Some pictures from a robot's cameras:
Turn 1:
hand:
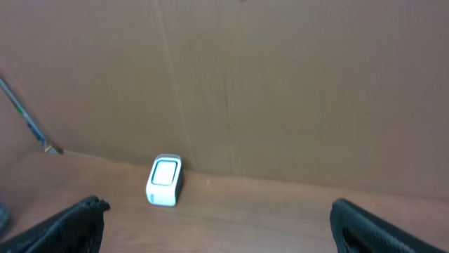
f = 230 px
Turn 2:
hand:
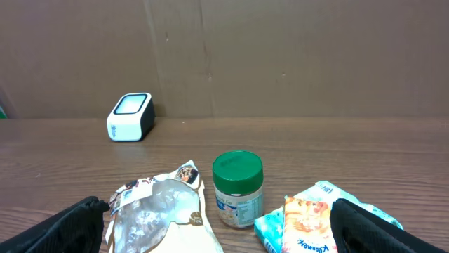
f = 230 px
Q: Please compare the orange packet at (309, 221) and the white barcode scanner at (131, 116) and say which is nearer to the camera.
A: the orange packet
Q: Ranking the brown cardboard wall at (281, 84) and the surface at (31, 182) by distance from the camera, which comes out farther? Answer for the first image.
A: the surface at (31, 182)
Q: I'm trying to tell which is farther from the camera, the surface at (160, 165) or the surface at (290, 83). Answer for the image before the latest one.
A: the surface at (160, 165)
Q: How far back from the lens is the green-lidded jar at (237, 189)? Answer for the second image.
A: 27.6 cm
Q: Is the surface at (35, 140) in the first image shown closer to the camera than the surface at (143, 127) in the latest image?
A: no
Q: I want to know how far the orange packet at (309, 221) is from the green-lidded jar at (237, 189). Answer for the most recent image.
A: 8.5 cm
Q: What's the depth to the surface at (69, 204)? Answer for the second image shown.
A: 38.0 cm
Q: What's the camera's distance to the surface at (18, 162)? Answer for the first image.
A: 92.0 cm
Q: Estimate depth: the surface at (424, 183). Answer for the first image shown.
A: 59.5 cm
